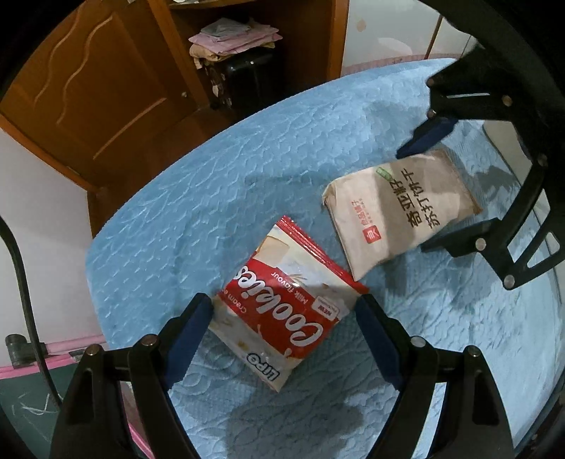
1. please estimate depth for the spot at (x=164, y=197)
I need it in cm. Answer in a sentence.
The spot at (x=164, y=197) appears at a camera distance of 15.2cm.
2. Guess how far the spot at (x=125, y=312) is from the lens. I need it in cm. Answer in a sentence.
The distance between the lens and the spot at (x=125, y=312) is 13.1cm.
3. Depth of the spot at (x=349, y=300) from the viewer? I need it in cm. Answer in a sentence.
The distance from the camera to the spot at (x=349, y=300) is 12.2cm.
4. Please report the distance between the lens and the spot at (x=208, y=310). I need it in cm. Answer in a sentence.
Measured from the camera, the spot at (x=208, y=310) is 11.5cm away.
